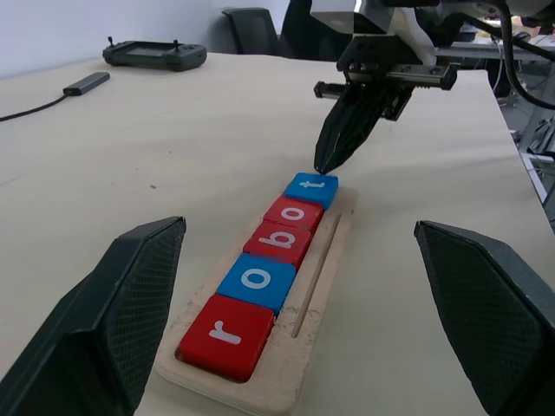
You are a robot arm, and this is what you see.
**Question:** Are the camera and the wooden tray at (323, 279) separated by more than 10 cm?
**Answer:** Yes.

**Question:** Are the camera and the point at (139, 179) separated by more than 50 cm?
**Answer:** No.

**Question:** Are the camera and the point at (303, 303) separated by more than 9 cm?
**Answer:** Yes.

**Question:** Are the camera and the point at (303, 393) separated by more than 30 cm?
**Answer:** No.

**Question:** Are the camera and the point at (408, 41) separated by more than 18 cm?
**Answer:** Yes.

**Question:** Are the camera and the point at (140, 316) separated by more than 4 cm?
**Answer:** Yes.

